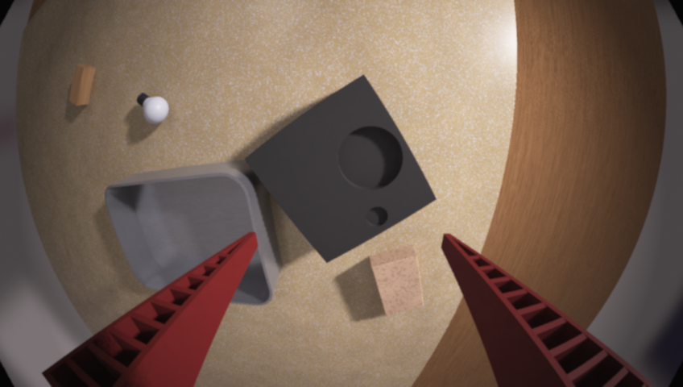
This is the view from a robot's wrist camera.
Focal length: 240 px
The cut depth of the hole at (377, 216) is 0.4 centimeters.
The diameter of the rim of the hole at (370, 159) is 5.1 centimeters.
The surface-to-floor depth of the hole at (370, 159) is 0.7 centimeters.
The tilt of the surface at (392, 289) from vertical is 90 deg.
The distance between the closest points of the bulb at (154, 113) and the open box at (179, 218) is 5.4 centimeters.
